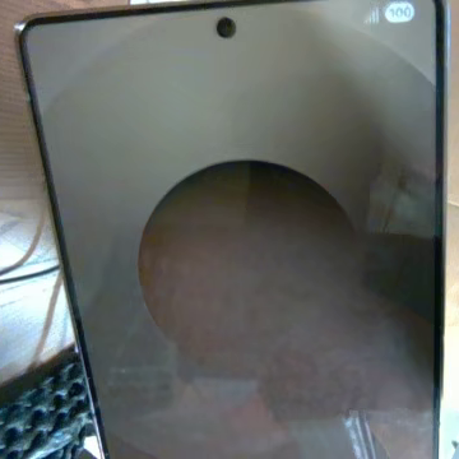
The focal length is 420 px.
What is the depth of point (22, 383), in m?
0.08
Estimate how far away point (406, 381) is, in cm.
8.7
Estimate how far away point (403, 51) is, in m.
0.07
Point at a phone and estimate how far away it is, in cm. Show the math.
Location: (239, 116)
Endpoints: (55, 229), (443, 229)
Size in pixels = 443 − 55 = 388 px
Actual size ≈ 7.7 cm
Distance = focal length × actual size ÷ size in pixels = 420 × 7.7 ÷ 388 = 8.3 cm
